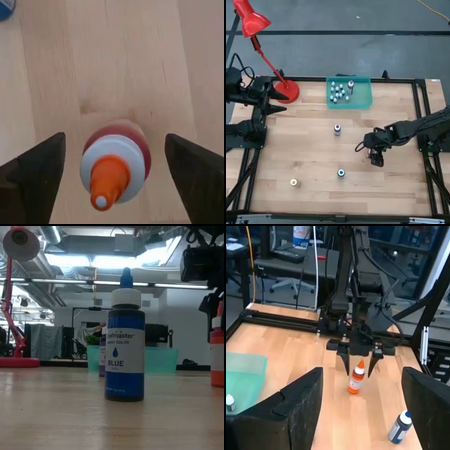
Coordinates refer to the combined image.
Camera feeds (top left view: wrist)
The separation between the fingertips and the red-orange food coloring bottle near x=113, y=163 measures 3 centimeters.
